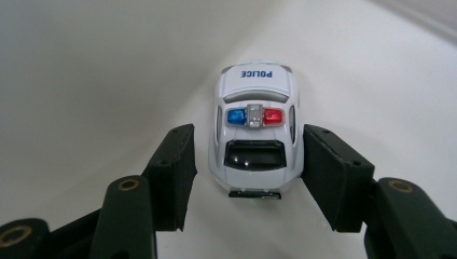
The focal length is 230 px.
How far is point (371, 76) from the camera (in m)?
0.123
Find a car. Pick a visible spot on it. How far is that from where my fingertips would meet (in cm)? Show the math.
Where the fingertips would meet: pixel (246, 147), depth ~ 11.2 cm
Car: pixel (255, 149), depth ~ 8.9 cm
Ahead = object depth - fingertip depth = 8.9 - 11.2 = -2.3 cm
Right of the fingertips ~ 0.2 cm
Down from the fingertips ~ -0.1 cm
Total distance = sqrt(ahead**2 + right**2 + down**2) = sqrt((-2.3)**2 + 0.2**2 + (-0.1)**2) = 2.3 cm
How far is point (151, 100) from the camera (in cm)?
10.4
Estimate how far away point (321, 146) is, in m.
0.080
